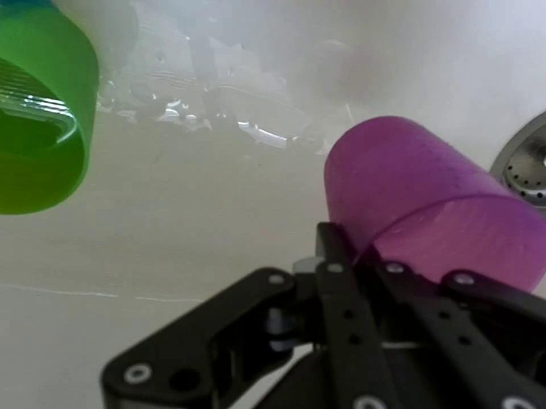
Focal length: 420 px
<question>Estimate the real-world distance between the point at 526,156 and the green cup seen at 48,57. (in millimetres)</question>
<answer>311 millimetres</answer>
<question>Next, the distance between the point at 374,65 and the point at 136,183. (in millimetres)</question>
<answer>171 millimetres</answer>
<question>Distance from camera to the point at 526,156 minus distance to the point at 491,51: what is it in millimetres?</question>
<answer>51 millimetres</answer>
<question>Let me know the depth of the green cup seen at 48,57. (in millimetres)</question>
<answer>162 millimetres</answer>
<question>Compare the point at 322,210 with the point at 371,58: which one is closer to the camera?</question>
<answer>the point at 371,58</answer>
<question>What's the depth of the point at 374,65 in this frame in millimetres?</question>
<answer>255 millimetres</answer>
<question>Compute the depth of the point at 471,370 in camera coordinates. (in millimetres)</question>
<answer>78 millimetres</answer>
